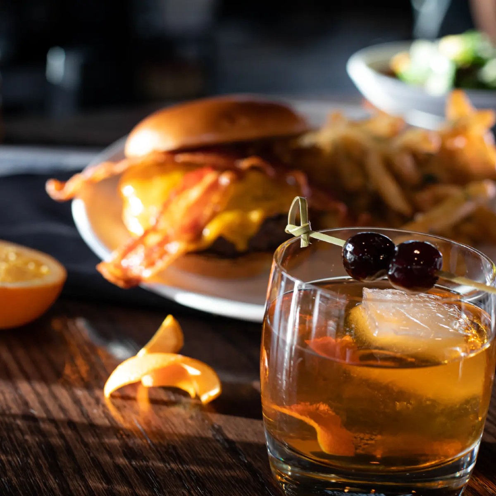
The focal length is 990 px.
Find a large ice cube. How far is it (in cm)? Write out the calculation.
Location: (420, 341)
Edges: (357, 305), (483, 387)
Size in the image = sqrt((483 - 357)**2 + (387 - 305)**2) = 150 px
Actual size ~ 5.4 cm
Distance from the camera = focal length * actual size / size in the image = 990 * 5.4 / 150 = 35.6 cm
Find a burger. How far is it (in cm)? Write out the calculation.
Location: (203, 188)
Edges: (98, 265), (308, 127)
Size in the image = sqrt((308 - 98)**2 + (265 - 127)**2) = 251 px
Actual size ~ 14.8 cm
Distance from the camera = focal length * actual size / size in the image = 990 * 14.8 / 251 = 58.4 cm
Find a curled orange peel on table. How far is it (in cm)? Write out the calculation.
Location: (166, 367)
Edges: (118, 365), (216, 374)
Size in the image = sqrt((216 - 118)**2 + (374 - 365)**2) = 98 px
Actual size ~ 4.3 cm
Distance from the camera = focal length * actual size / size in the image = 990 * 4.3 / 98 = 43.4 cm
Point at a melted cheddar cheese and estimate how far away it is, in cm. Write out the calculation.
Location: (226, 221)
Edges: (120, 193), (287, 208)
Size in the image = sqrt((287 - 120)**2 + (208 - 193)**2) = 168 px
Actual size ~ 9.8 cm
Distance from the camera = focal length * actual size / size in the image = 990 * 9.8 / 168 = 57.8 cm
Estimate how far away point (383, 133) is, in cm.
64.7
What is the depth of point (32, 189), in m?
0.661
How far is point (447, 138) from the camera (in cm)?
63.7
